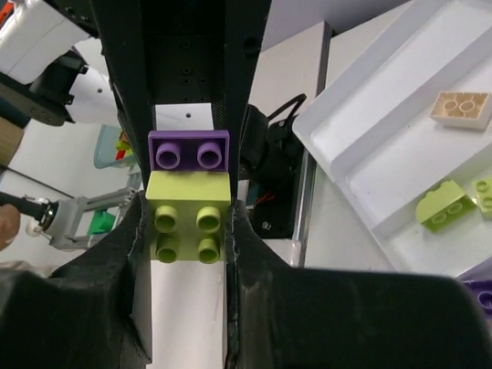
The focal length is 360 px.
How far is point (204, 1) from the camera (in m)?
0.16
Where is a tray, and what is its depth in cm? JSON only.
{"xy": [369, 131], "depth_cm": 42.9}
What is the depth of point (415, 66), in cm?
45.7
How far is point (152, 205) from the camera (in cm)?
13.3
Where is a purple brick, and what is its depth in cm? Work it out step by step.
Location: (183, 151)
Endpoints: (150, 151), (228, 151)
Apparent size = 228 - 150 = 78 px
Real size ≈ 3.2 cm
Depth = focal length × real size / apparent size = 360 × 3.2 / 78 = 14.8 cm
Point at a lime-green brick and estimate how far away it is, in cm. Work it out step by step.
Location: (444, 205)
Endpoints: (432, 190), (452, 221)
Apparent size = √((452 - 432)² + (221 - 190)²) = 37 px
Real size ≈ 3.7 cm
Depth = focal length × real size / apparent size = 360 × 3.7 / 37 = 36.0 cm
